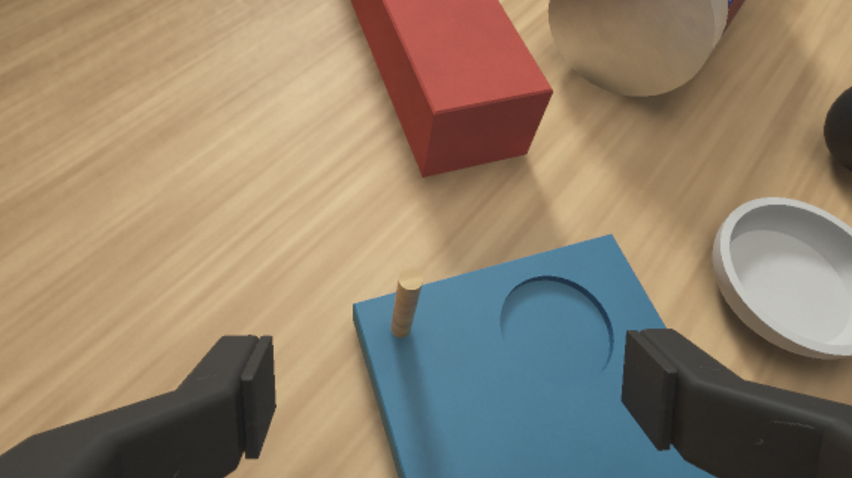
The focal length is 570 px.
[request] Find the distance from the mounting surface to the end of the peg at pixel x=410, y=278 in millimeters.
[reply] 36
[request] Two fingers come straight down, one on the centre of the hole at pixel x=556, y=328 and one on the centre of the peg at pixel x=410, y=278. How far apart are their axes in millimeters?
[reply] 49
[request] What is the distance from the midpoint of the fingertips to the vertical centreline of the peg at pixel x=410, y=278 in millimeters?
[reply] 29
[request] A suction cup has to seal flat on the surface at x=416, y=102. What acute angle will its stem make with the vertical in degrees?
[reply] 90
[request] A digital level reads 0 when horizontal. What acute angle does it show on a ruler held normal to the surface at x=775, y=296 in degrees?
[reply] 90
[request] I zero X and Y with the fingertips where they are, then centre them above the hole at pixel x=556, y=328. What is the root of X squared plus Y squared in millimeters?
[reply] 52
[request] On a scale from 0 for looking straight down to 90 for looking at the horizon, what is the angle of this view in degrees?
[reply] 29
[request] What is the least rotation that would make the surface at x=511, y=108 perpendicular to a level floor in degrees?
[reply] 0
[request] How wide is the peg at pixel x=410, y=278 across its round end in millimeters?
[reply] 6
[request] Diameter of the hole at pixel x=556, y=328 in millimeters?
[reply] 36
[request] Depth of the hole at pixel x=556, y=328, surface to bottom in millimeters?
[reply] 4
